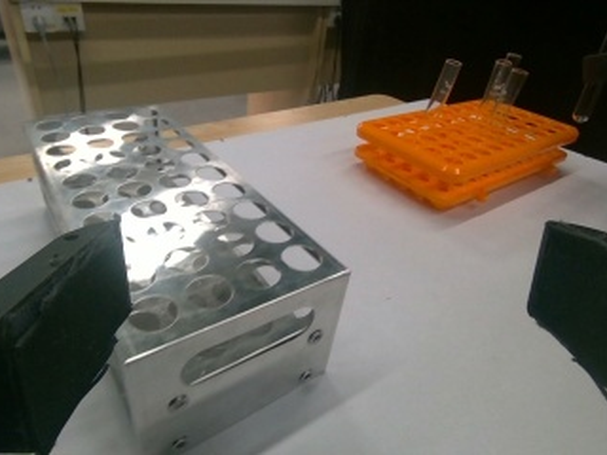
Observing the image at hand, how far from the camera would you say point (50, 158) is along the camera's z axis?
0.25 m

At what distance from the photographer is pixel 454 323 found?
0.27 m

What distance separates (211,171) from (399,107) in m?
0.47

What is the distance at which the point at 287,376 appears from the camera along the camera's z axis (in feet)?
0.67

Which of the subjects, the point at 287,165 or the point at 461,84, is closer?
the point at 287,165

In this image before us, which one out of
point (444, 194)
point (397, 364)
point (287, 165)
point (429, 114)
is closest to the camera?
point (397, 364)

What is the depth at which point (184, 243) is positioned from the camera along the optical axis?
19.1 cm

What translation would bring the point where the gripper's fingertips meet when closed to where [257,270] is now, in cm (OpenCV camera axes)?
(-2.5, 1.7, 7.0)

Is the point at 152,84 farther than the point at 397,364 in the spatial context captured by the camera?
Yes

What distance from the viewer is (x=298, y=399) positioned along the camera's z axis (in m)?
0.21

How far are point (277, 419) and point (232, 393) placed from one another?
3.4 centimetres

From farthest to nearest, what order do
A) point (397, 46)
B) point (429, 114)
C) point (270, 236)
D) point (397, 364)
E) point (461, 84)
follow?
point (397, 46)
point (461, 84)
point (429, 114)
point (397, 364)
point (270, 236)

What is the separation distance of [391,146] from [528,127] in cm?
18.4

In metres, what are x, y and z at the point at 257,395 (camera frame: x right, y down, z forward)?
(-0.022, 0.081, 0.197)

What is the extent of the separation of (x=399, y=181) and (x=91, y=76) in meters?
1.40

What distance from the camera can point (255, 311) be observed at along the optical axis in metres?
0.16

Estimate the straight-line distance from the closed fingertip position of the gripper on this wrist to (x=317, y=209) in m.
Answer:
0.26

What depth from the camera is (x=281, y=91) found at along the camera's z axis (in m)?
2.07

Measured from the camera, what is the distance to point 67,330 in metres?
0.07

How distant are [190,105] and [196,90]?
0.86 metres

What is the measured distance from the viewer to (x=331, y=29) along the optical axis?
1847 millimetres

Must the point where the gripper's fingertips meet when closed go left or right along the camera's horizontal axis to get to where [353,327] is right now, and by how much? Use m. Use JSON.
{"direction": "right", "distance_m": 0.027}

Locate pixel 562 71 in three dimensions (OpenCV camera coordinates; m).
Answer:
(0.654, -0.396, 1.065)

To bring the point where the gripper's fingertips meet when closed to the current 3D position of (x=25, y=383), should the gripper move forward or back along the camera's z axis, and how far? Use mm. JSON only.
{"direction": "back", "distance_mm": 55}

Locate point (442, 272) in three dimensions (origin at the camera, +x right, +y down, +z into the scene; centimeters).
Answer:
(10.5, 3.4, 31.6)

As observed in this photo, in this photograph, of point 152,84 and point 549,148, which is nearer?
point 549,148

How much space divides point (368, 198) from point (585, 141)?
3.091ft
